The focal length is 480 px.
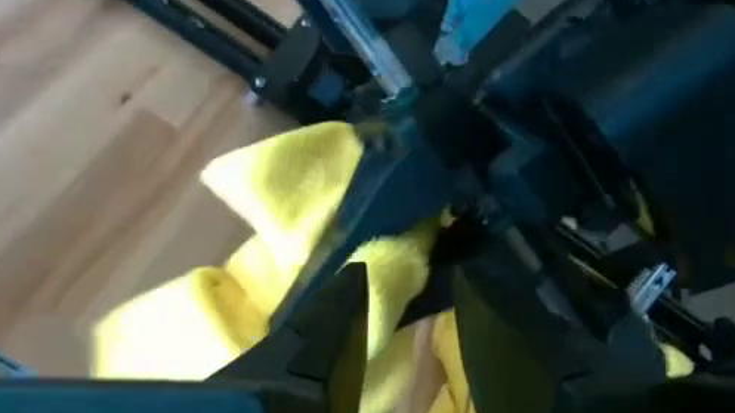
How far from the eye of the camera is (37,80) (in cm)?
35.8

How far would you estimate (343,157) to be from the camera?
17.2cm

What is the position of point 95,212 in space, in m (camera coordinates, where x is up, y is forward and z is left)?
(-0.004, 0.338, 0.192)

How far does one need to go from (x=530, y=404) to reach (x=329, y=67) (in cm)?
39.9

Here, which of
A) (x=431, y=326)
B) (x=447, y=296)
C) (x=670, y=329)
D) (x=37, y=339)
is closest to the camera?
(x=447, y=296)

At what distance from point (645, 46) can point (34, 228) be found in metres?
0.355

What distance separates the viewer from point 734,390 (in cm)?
3.5

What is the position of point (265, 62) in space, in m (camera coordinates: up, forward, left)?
(0.133, 0.443, 0.094)

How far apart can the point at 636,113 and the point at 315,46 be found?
377 millimetres

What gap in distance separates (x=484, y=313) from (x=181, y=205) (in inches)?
13.06

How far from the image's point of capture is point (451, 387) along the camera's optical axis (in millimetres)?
392

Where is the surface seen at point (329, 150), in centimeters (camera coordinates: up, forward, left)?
(2.0, 17.0, 1.4)

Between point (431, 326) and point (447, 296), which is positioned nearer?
point (447, 296)

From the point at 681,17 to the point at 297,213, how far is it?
11.8 cm

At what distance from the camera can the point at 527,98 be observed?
5.31 inches

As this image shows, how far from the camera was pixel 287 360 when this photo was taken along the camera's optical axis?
63mm

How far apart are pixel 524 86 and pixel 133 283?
296 millimetres

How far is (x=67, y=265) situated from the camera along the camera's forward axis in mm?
316

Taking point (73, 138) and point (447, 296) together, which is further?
point (73, 138)

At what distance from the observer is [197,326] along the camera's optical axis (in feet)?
0.527

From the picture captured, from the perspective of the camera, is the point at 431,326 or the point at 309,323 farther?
the point at 431,326

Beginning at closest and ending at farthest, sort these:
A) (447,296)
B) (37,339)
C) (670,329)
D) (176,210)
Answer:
1. (447,296)
2. (37,339)
3. (176,210)
4. (670,329)

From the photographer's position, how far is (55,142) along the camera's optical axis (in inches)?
13.61
